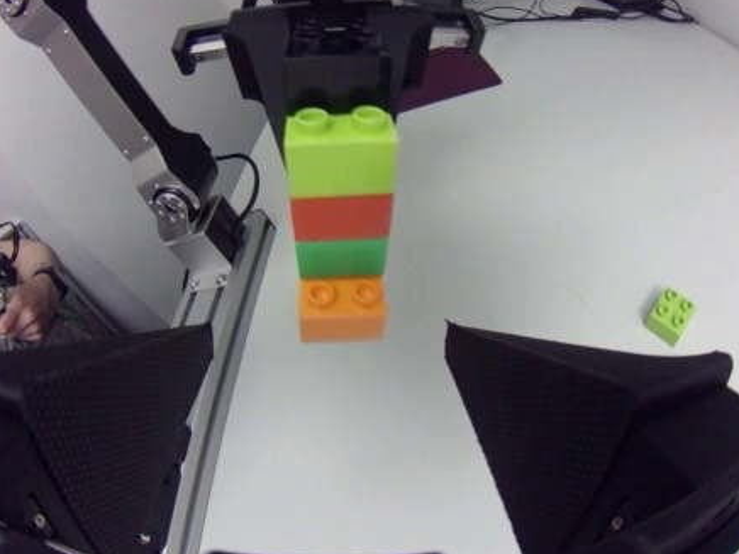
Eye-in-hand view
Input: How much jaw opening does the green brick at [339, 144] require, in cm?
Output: Width-wise, the green brick at [339, 144] comes in at 3.1 cm.
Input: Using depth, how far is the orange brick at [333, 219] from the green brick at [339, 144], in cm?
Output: As the crow flies, the orange brick at [333, 219] to the green brick at [339, 144] is 2.4 cm.
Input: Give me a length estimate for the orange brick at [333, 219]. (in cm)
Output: The real-world length of the orange brick at [333, 219] comes to approximately 3.0 cm.
